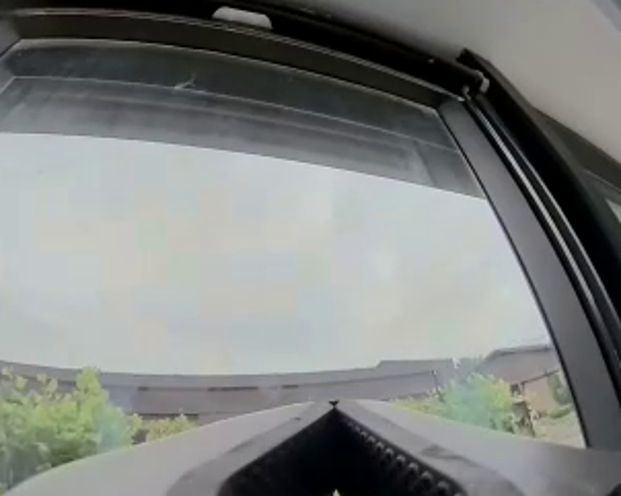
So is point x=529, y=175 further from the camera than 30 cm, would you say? yes
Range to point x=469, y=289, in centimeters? 37.0 cm
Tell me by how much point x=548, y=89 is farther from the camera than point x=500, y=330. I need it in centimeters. 26.7 cm
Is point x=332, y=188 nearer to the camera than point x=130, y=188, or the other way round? point x=130, y=188
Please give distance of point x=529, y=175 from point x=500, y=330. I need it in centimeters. 21.7 cm
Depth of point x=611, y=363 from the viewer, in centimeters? 24.0 cm
